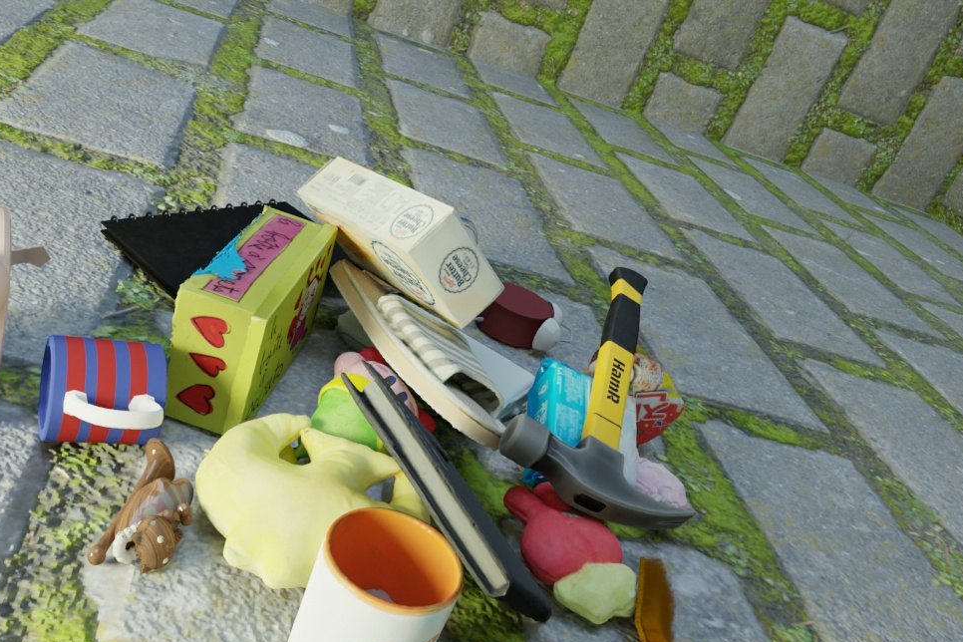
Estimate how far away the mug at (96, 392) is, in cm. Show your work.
Opposite edges: (39, 392), (166, 391)
True size: about 8.9 cm
Size in the image = sqrt((166 - 39)^2 + (392 - 391)^2) = 127 px
Focal length: about 910 px
Depth = focal length * true size / size in the image = 910 * 8.9 / 127 = 63.8 cm
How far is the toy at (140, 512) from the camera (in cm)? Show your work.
Opposite edges: (161, 440), (92, 565)
True size: about 9.4 cm
Size in the image = sqrt((161 - 92)^2 + (565 - 440)^2) = 143 px
Depth = focal length * true size / size in the image = 910 * 9.4 / 143 = 59.8 cm
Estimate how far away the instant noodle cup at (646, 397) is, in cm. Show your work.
Opposite edges: (597, 350), (659, 435)
True size: about 11.1 cm
Size in the image = sqrt((659 - 597)^2 + (435 - 350)^2) = 105 px
Depth = focal length * true size / size in the image = 910 * 11.1 / 105 = 96.2 cm
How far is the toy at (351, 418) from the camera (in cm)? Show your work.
Opposite edges: (360, 353), (301, 461)
True size: about 10.0 cm
Size in the image = sqrt((360 - 301)^2 + (461 - 353)^2) = 123 px
Depth = focal length * true size / size in the image = 910 * 10.0 / 123 = 74.0 cm
